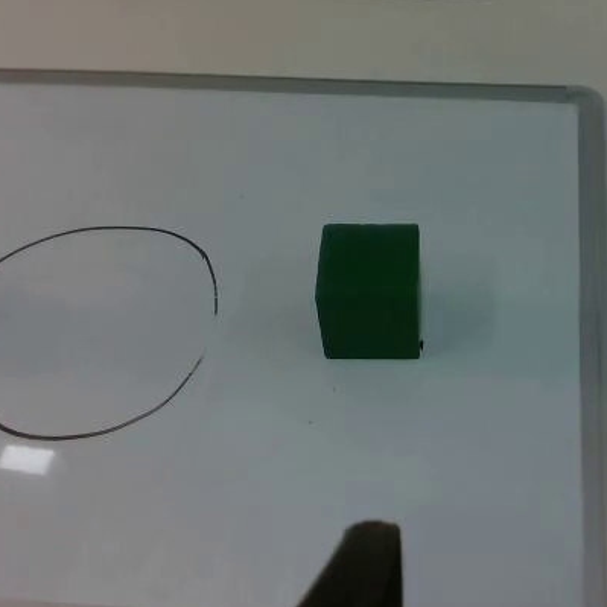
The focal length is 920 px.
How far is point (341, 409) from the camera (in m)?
0.451
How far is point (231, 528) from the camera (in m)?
0.412
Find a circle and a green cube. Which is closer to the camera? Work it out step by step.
Circle: pixel (79, 333), depth ≈ 48.7 cm
Green cube: pixel (368, 289), depth ≈ 43.2 cm
Compare the depths: 43.2 < 48.7
Closer: green cube
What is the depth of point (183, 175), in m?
0.566
